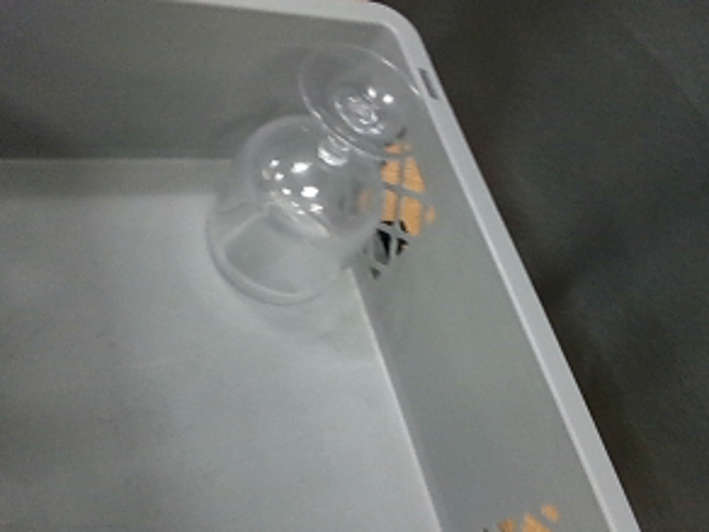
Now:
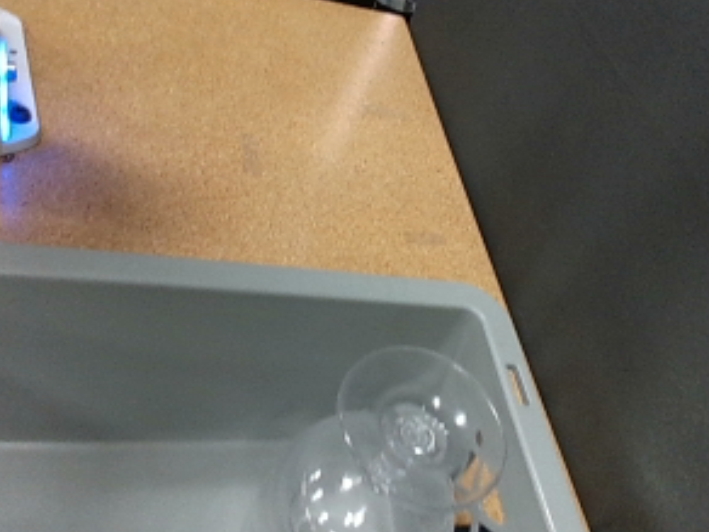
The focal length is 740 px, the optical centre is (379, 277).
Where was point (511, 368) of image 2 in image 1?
[422, 71]
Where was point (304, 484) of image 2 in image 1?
[265, 171]
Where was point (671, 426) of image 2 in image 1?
[537, 135]
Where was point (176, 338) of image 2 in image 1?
[136, 51]
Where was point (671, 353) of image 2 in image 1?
[538, 75]
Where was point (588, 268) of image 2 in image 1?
[469, 10]
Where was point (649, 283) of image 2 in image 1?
[521, 16]
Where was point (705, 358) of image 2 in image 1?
[565, 74]
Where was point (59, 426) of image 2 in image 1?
[30, 142]
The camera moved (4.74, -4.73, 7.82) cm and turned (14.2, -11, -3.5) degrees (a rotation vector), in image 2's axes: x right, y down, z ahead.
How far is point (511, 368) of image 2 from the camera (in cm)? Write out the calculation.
In image 1: (422, 71)
Lens distortion: small
Without the rotation = (422, 71) rotated by (-14.2, 11, 3.5) degrees = (571, 264)
Disparity in y = 264 - 368 = -104 px
Pixels from centre = 264 - 277 = -13 px
Depth = (focal length * move down - pixels from centre * move ahead) / disparity = (740 * (-4.73) - (-13) * 7.82) / (-104) = (-3500.2 - (-101.66)) / (-104) = -3398.54 / (-104) = 32.7 cm
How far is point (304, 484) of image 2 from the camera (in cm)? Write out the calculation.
In image 1: (265, 171)
Lens distortion: small
Without the rotation = (265, 171) rotated by (-14.2, 11, 3.5) degrees = (410, 354)
Disparity in y = 354 - 484 = -130 px
Pixels from centre = 354 - 277 = 77 px
Depth = (focal length * move down - pixels from centre * move ahead) / disparity = (740 * (-4.73) - 77 * 7.82) / (-130) = (-3500.2 - 602.14) / (-130) = -4102.34 / (-130) = 31.6 cm
